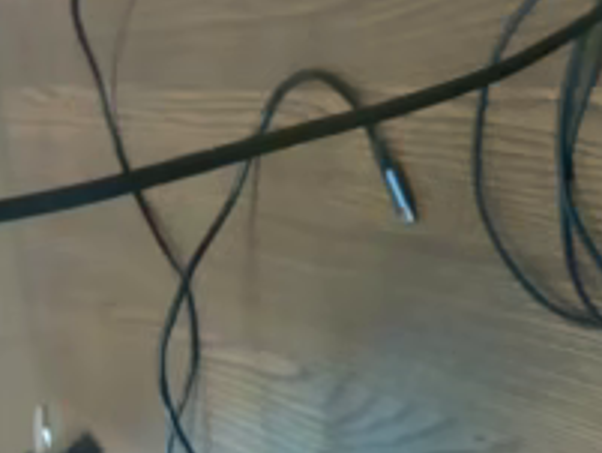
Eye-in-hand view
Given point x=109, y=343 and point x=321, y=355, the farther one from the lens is point x=109, y=343.
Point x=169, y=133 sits 700 mm from the camera.
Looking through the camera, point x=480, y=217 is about 447 mm away.
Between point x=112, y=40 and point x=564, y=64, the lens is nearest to point x=564, y=64.
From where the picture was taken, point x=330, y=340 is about 569 mm away.
